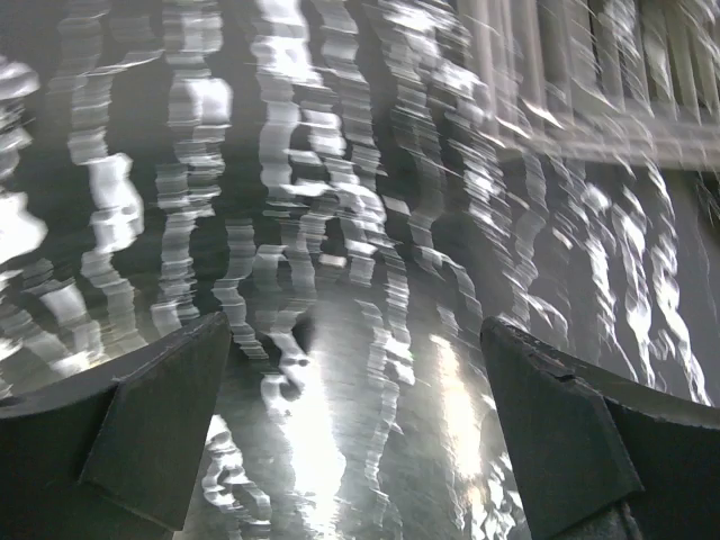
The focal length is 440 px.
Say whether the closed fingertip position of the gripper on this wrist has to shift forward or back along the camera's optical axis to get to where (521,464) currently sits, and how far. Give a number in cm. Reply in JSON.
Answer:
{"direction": "back", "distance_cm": 3.2}

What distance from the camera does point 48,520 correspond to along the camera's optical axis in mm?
67

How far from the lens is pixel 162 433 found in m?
0.100

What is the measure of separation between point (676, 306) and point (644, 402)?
374 mm

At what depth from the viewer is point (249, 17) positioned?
273 millimetres

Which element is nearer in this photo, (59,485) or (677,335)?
(59,485)

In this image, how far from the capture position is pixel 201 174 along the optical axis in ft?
0.828

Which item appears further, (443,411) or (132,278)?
(443,411)

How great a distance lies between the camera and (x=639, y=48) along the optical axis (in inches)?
15.74

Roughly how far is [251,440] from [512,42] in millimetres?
349

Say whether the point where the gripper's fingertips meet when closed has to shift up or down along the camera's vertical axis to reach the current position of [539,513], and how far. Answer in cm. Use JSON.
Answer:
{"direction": "down", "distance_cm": 3.9}

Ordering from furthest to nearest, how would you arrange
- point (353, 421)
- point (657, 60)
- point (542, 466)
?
point (657, 60), point (353, 421), point (542, 466)

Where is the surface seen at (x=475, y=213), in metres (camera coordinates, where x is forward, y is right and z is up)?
(0.316, 0.082, 0.044)

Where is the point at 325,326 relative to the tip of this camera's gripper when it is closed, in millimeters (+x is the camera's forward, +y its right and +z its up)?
(119, -20, -13)

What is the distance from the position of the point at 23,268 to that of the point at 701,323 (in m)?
0.506

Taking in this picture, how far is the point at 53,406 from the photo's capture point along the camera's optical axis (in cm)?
7.0

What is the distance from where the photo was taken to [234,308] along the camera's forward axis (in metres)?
0.250

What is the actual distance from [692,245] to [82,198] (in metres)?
0.479

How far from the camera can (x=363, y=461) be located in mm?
267

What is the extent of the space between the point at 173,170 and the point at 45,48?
89mm

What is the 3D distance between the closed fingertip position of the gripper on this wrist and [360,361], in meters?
0.129

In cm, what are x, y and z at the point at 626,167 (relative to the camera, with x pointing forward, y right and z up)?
(37.7, 22.9, 9.3)

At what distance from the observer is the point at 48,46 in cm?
23.2

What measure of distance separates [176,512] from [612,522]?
9.8cm

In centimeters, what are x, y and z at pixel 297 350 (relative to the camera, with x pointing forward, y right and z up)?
(26.0, -3.8, -4.5)

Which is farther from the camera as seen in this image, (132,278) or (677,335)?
(677,335)

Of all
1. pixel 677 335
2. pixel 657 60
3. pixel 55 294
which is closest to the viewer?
pixel 55 294
